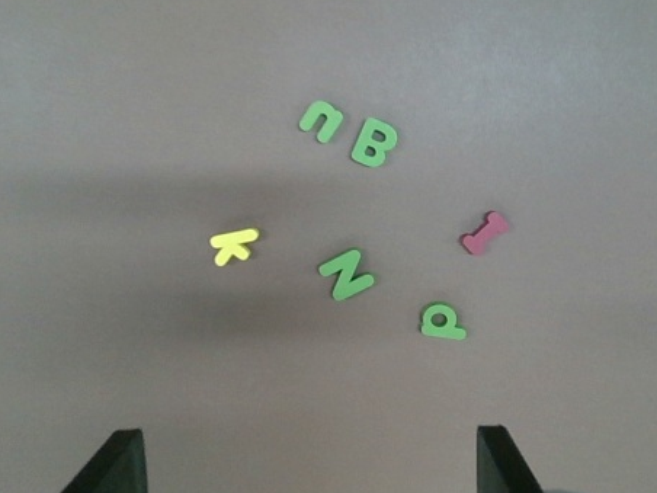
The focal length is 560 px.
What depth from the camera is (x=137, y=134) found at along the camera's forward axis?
0.395m

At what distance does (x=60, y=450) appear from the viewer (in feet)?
1.480

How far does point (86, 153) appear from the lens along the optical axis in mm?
400

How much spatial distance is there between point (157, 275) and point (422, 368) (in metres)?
0.206

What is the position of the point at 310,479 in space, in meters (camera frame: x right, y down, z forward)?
(-0.014, 0.181, 0.443)

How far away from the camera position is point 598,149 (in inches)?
14.83

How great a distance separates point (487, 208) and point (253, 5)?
211 mm

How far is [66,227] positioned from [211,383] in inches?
6.14

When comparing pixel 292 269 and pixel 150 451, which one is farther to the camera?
pixel 150 451

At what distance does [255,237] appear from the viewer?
397 millimetres

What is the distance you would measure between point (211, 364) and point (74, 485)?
31.0 centimetres

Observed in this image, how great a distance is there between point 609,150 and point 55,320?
0.418m

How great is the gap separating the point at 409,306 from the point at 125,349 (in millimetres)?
215

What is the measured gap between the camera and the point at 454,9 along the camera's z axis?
36.4cm

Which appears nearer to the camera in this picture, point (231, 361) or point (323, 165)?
point (323, 165)

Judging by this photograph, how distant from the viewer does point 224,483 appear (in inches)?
17.66

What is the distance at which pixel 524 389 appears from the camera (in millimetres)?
417

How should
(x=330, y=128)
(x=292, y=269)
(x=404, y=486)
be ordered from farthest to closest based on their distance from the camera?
1. (x=404, y=486)
2. (x=292, y=269)
3. (x=330, y=128)

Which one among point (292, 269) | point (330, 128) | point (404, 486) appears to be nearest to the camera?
point (330, 128)

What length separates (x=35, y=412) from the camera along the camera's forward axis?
17.54 inches

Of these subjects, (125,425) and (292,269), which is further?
(125,425)

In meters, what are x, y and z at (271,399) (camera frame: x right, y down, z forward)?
(-0.043, 0.115, 0.431)

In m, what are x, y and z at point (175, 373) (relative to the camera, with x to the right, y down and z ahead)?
(-0.115, 0.095, 0.431)
